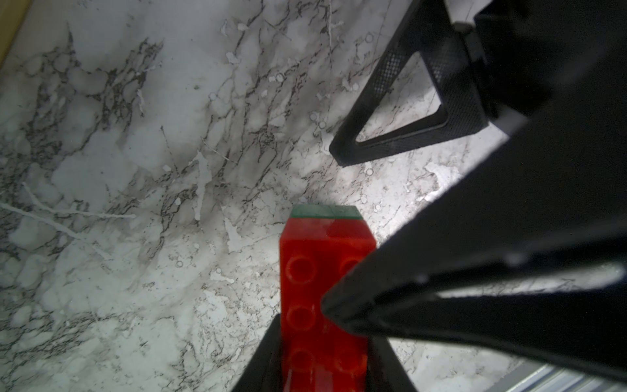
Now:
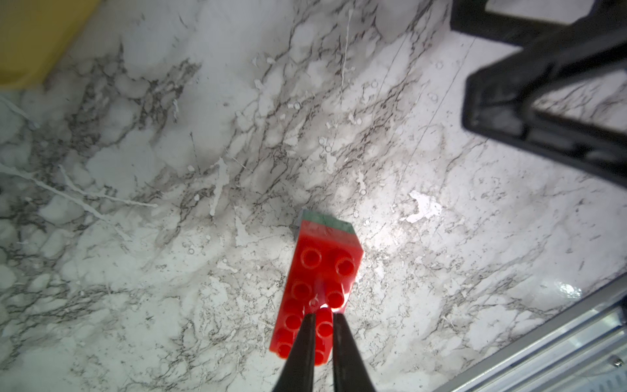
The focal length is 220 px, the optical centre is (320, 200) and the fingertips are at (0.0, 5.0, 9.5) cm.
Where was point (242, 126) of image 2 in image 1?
[219, 111]
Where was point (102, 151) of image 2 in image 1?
[66, 161]
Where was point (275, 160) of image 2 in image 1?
[262, 146]
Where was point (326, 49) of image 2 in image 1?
[306, 3]
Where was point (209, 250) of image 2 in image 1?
[199, 261]
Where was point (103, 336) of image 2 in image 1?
[96, 369]
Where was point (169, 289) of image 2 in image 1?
[161, 309]
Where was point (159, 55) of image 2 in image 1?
[113, 38]
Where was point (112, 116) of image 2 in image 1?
[71, 119]
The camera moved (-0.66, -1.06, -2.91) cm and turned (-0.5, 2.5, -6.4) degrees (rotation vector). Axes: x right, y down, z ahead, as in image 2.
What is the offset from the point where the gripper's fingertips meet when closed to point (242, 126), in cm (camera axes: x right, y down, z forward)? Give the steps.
Same point in image 1: (219, 111)
Lens distortion: small
With the camera's turn undone = (219, 111) rotated by (0.5, -2.5, 6.4) degrees = (218, 95)
Shift in y = 95 - 126 = -31 px
Pixels from centre = 95 - 200 = -105 px
Depth = (focal length * move down - pixels from centre * move ahead) / shift = (220 * (-1.06) - (-105) * (-2.91)) / (-31) = (-233.2 - 305.55) / (-31) = -538.75 / (-31) = 17.4 cm
Right of the camera: about -6.2 cm
Down from the camera: about -5.5 cm
Offset = (right, down, depth) - fingertips = (-6.2, -5.5, 17.4) - (0.0, 5.0, 9.5) = (-6.2, -10.5, 7.9) cm
Would the fingertips close on that exact spot? no
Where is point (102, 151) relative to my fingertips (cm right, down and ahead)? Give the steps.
Same point in image 1: (66, 161)
Lens distortion: small
With the camera's turn undone = (66, 161) rotated by (0.5, -2.5, 6.4) degrees = (48, 127)
Shift in x = 48 - 102 = -54 px
Pixels from centre = 48 - 320 = -272 px
Depth = (focal length * move right - pixels from centre * move ahead) / shift = (220 * (-0.66) - (-272) * (-2.91)) / (-54) = (-145.2 - 791.52) / (-54) = -936.72 / (-54) = 17.3 cm
Right of the camera: about -17.3 cm
Down from the camera: about -3.6 cm
Offset = (right, down, depth) - fingertips = (-17.3, -3.6, 17.3) - (0.0, 5.0, 9.5) = (-17.3, -8.6, 7.8) cm
Would the fingertips close on that exact spot? no
